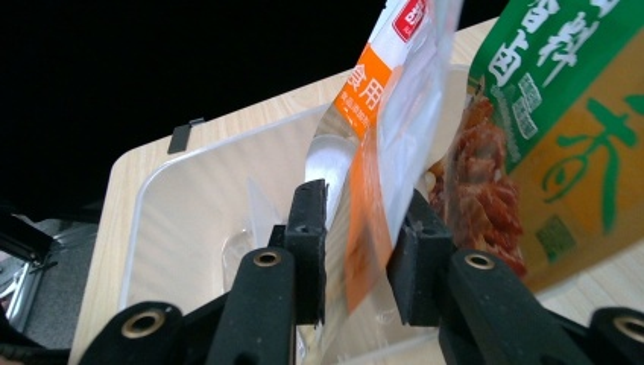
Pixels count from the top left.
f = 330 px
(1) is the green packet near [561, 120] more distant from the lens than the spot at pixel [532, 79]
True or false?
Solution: False
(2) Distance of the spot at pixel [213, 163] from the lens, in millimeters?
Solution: 231
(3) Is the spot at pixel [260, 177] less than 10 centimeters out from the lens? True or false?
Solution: False
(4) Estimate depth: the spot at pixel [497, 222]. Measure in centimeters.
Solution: 15
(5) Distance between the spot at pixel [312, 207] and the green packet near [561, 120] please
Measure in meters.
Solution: 0.10
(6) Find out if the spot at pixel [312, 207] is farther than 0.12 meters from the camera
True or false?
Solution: False
